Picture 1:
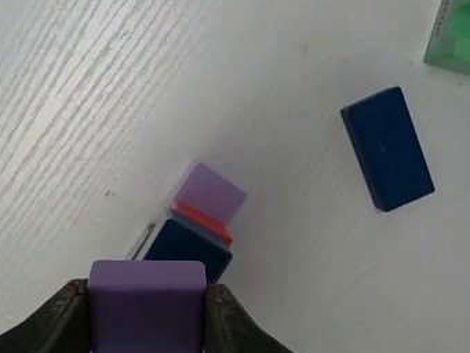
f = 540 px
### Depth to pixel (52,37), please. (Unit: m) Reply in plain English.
Around 0.277 m.

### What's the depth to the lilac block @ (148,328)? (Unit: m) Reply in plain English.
0.134 m or so.

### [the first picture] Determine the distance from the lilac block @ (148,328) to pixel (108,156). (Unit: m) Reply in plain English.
Somewhere around 0.167 m.

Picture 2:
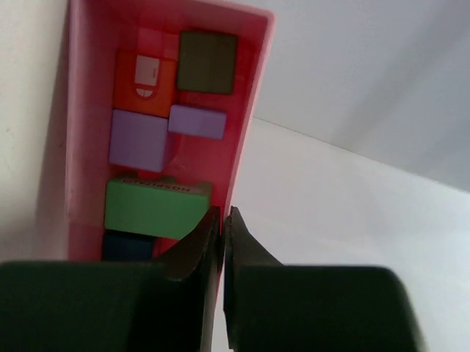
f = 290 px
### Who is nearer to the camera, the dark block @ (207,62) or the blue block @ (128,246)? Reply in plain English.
Going with the dark block.

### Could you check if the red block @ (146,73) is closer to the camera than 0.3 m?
yes

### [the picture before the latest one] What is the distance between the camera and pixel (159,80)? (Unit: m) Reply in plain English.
Looks like 0.288 m.

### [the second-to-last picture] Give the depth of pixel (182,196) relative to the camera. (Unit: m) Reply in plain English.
I'd say 0.265 m.

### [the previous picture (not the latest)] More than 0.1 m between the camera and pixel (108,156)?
yes

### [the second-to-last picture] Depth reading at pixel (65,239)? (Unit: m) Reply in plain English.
Estimated at 0.288 m.

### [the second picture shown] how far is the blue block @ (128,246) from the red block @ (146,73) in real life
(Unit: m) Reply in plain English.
Close to 0.096 m.

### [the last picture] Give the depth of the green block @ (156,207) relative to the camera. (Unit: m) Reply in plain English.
I'd say 0.162 m.

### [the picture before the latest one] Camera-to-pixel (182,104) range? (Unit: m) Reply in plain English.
Pixel (182,104) sits about 0.292 m away.

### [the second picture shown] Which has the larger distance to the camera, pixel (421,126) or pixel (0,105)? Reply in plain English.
I'd go with pixel (421,126).

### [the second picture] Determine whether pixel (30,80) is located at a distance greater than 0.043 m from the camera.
yes

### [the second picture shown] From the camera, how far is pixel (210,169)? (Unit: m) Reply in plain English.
I'd say 0.176 m.

